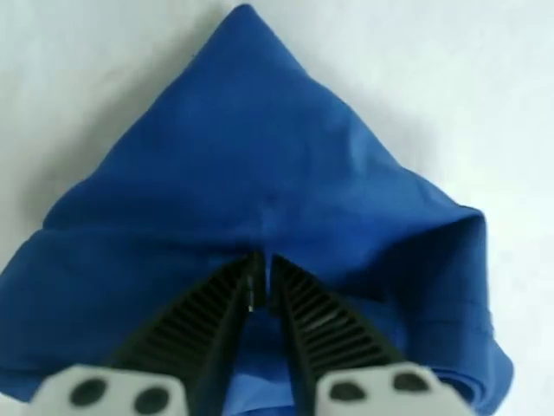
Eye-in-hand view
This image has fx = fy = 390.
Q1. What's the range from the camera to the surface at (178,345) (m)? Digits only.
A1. 0.088

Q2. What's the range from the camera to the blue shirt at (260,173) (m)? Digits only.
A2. 0.137

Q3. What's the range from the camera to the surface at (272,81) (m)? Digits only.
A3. 0.136

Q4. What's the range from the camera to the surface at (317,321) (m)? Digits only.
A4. 0.096

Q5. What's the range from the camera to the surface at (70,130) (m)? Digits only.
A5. 0.149

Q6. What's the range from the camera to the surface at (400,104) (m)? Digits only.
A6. 0.151

